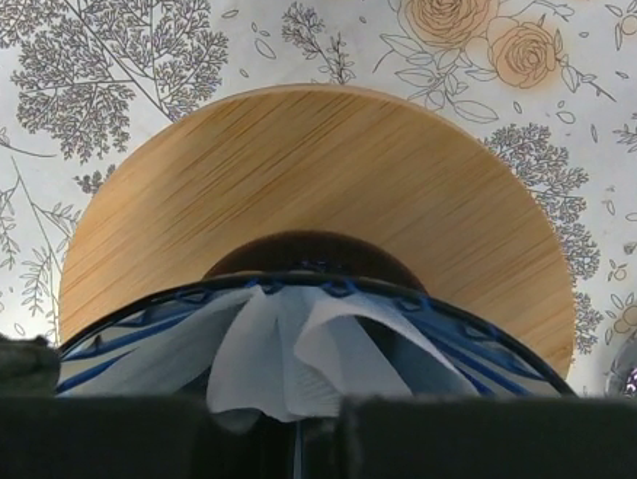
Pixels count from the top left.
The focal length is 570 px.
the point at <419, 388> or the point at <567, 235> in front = The point at <419, 388>
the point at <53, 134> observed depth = 265 millimeters
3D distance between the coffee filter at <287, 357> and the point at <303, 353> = 3 millimeters
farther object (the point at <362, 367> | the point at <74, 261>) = The point at <74, 261>
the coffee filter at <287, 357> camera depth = 83 millimeters
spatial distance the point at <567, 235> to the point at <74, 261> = 228 millimeters
